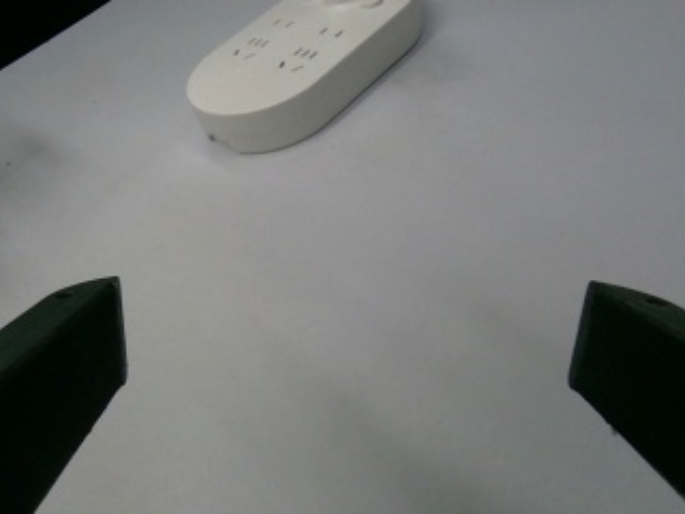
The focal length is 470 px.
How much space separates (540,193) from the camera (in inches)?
8.59

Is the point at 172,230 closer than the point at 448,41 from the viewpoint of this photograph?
Yes

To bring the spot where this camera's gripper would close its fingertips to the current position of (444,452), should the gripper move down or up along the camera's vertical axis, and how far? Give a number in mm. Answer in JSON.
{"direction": "down", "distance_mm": 59}

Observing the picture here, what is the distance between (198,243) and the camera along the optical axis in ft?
0.800

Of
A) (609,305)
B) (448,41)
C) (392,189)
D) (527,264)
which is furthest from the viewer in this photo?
(448,41)

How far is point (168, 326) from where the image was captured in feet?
0.704

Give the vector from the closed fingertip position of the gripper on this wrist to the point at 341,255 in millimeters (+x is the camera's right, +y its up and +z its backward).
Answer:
(1, 7, -107)

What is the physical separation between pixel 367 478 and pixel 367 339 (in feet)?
0.173

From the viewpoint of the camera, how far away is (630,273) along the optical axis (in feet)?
0.611

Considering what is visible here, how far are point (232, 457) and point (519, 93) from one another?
233 mm

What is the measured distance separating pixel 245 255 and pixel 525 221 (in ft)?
0.430

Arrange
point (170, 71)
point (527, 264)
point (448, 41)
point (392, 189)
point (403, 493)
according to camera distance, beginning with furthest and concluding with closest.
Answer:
point (170, 71)
point (448, 41)
point (392, 189)
point (527, 264)
point (403, 493)

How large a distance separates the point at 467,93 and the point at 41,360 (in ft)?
0.859

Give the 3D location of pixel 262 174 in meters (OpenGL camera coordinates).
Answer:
(-0.047, 0.048, -0.267)

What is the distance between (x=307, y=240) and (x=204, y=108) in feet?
0.357

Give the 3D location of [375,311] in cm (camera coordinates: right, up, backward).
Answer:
(1.3, -2.3, -19.8)

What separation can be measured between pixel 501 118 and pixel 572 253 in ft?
0.301

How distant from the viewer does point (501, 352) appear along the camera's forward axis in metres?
0.177

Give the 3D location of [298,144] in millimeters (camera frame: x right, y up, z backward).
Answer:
(-27, 67, -277)

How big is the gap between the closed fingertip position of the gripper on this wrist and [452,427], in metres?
0.083

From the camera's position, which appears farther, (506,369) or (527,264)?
(527,264)

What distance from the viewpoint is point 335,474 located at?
16.2cm

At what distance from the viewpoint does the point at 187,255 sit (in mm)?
240

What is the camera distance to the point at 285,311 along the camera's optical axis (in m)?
0.207

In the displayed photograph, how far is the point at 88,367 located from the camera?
0.076m

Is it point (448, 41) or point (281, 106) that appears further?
point (448, 41)

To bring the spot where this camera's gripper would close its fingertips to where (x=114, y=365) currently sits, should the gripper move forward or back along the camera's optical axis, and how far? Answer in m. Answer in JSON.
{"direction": "back", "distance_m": 0.028}
